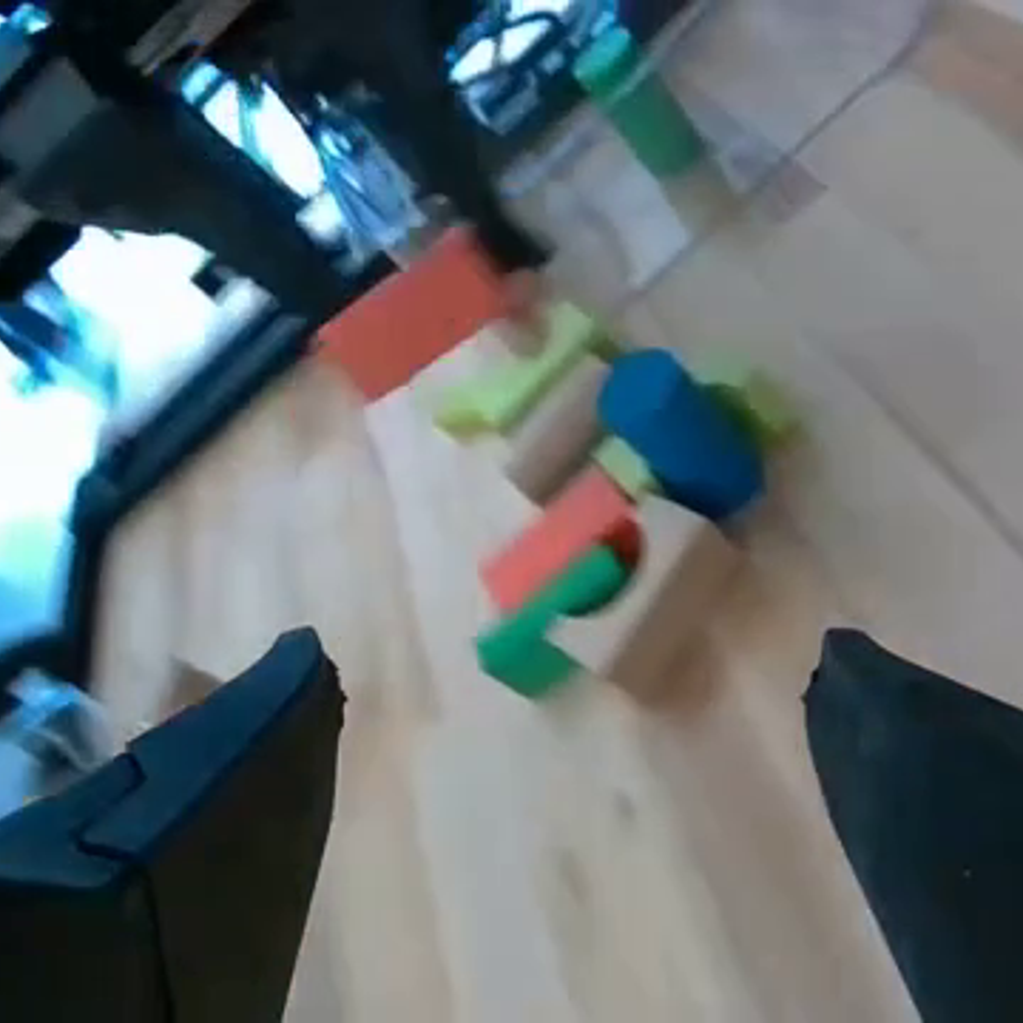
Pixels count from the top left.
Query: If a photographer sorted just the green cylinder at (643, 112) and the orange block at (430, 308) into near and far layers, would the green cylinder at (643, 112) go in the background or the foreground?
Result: the background
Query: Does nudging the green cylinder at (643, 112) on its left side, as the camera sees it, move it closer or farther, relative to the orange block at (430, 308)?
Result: farther
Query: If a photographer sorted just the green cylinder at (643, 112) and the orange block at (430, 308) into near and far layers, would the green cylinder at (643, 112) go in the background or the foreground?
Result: the background
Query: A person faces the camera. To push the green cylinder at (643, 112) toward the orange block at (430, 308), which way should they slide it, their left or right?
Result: right
